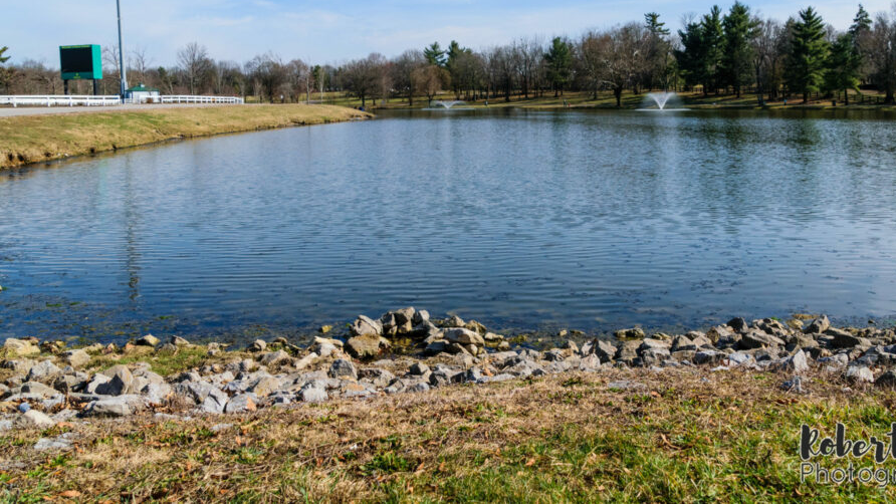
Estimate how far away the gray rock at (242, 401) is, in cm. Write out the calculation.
Edges: (226, 404), (257, 401)
Actual size ≈ 31.9 cm
Size in pixels = sqrt((257 - 226)^2 + (404 - 401)^2) = 31 px
Focal length ≈ 660 px
Distance from the camera = focal length * actual size / size in pixels = 660 * 31.9 / 31 = 679.2 cm
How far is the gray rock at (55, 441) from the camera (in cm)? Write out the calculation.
Edges: (34, 444), (73, 441)
Actual size ≈ 31.5 cm
Size in pixels = sqrt((73 - 34)^2 + (444 - 441)^2) = 39 px
Distance from the camera = focal length * actual size / size in pixels = 660 * 31.5 / 39 = 533.1 cm
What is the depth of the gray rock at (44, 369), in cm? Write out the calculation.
Edges: (26, 376), (61, 368)
Actual size ≈ 42.6 cm
Size in pixels = sqrt((61 - 26)^2 + (376 - 368)^2) = 36 px
Distance from the camera = focal length * actual size / size in pixels = 660 * 42.6 / 36 = 781.0 cm
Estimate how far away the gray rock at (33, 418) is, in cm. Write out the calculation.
Edges: (16, 420), (55, 422)
Actual size ≈ 35.3 cm
Size in pixels = sqrt((55 - 16)^2 + (422 - 420)^2) = 39 px
Distance from the camera = focal length * actual size / size in pixels = 660 * 35.3 / 39 = 597.4 cm
